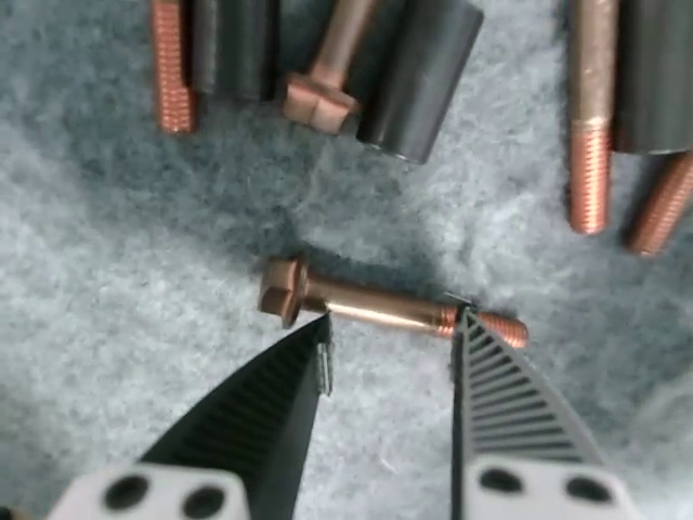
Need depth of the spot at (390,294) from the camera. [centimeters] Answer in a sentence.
I'd estimate 13.4cm.
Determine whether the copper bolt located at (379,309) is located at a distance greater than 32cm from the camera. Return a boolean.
false
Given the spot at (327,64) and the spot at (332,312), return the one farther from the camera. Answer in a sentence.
The farther one is the spot at (332,312).
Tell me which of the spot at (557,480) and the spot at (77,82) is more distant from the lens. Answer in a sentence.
I think the spot at (77,82).
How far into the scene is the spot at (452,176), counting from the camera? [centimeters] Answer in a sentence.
That's 12.8cm.
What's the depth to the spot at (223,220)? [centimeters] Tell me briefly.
About 12.5cm.
